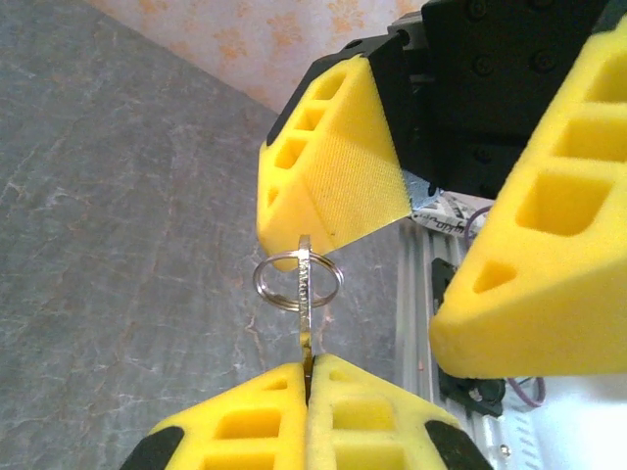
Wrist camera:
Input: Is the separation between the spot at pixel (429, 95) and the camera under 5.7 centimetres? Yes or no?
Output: No
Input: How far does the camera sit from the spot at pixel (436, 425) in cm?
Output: Roughly 6.1 centimetres
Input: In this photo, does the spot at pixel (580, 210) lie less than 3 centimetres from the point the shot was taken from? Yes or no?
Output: No
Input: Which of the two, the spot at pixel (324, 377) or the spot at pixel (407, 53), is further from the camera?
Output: The spot at pixel (407, 53)
